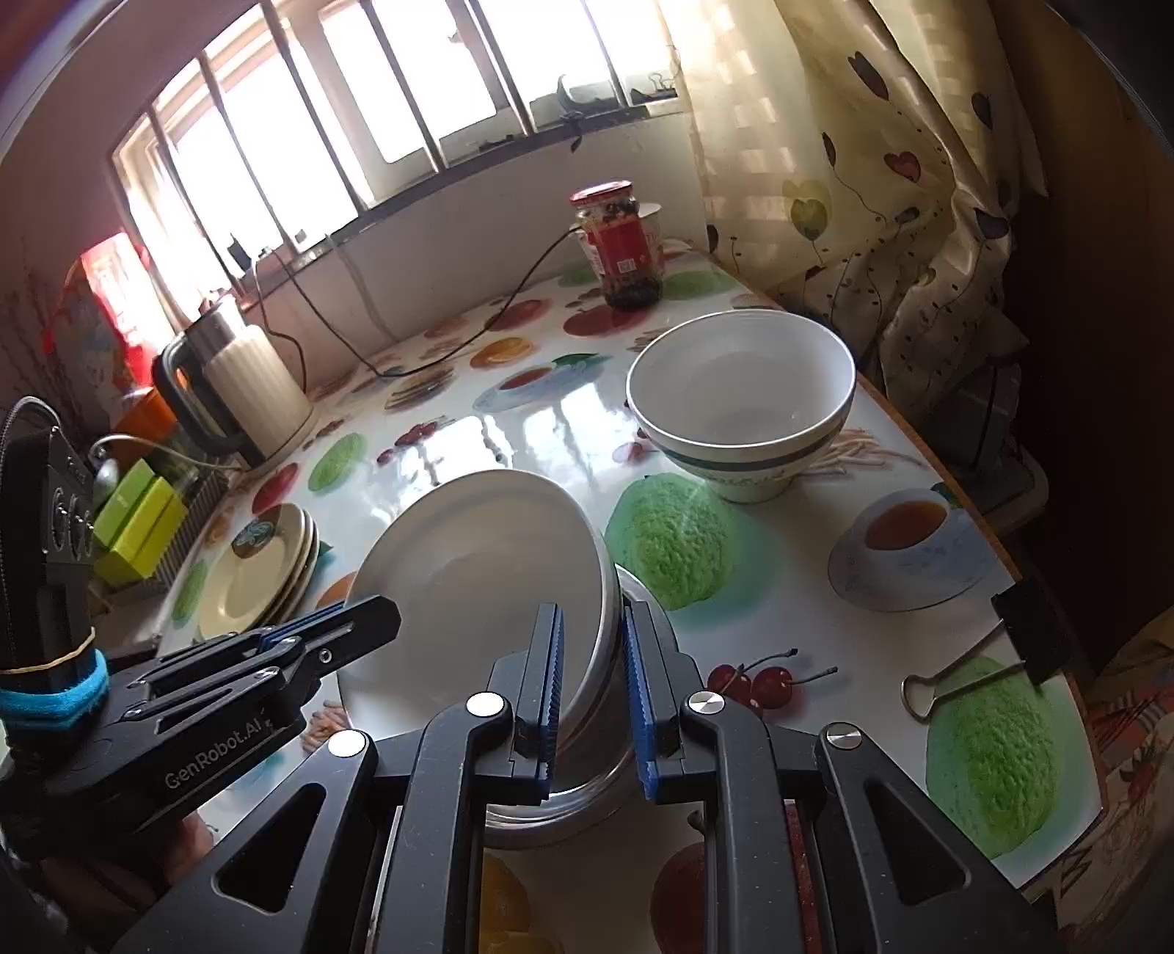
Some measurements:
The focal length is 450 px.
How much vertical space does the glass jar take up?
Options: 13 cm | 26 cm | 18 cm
13 cm
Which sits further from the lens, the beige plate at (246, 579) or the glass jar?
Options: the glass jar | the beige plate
the glass jar
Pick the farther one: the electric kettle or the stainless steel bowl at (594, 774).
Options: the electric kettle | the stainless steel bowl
the electric kettle
